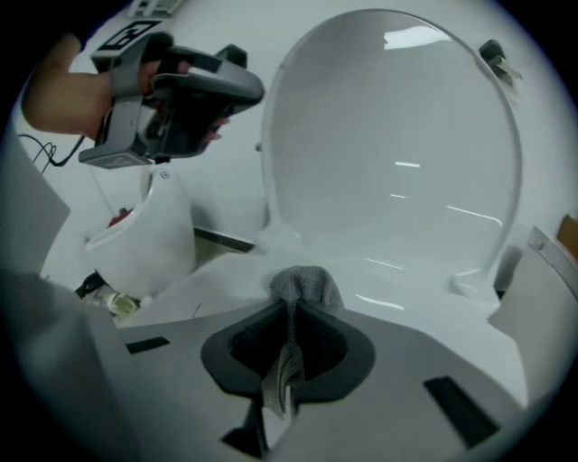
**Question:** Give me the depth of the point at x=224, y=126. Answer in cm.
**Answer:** Roughly 56.0 cm

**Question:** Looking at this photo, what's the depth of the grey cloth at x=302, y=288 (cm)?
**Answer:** Roughly 10.3 cm

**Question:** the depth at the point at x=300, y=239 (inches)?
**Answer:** Roughly 7.5 in

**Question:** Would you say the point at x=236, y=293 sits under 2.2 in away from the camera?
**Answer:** No

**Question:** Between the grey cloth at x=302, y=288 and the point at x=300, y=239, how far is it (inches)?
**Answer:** Roughly 3.7 in

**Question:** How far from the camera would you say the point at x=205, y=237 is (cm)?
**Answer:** Roughly 102.1 cm

